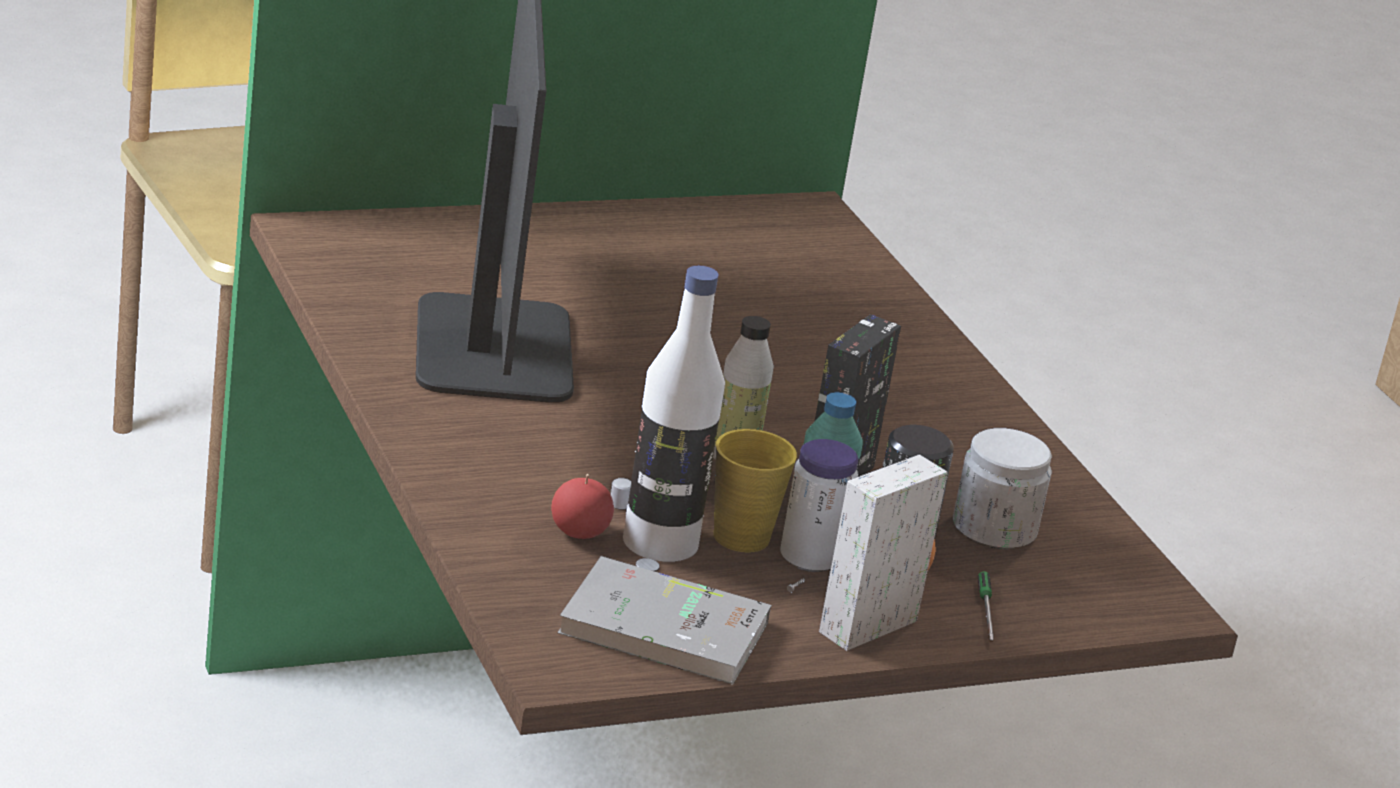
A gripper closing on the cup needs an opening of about 0.07 meters.
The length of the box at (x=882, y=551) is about 0.18 meters.
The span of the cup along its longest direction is 0.12 meters.
